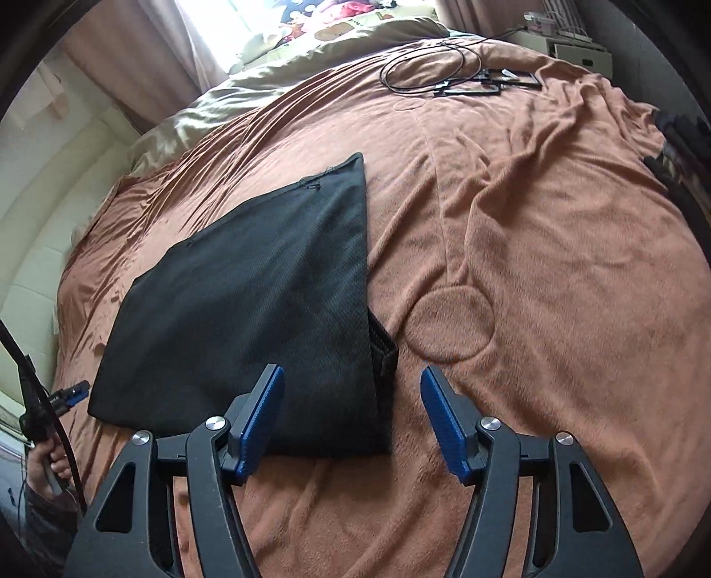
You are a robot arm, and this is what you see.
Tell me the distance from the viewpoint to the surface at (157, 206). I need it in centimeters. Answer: 62.6 centimeters
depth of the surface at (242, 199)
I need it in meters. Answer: 0.386 meters
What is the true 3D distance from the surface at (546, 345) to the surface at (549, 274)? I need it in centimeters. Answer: 5.0 centimeters
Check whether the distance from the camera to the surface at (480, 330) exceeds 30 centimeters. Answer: nope
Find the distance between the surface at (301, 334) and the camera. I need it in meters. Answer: 0.198 meters
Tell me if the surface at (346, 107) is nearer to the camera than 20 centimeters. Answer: nope
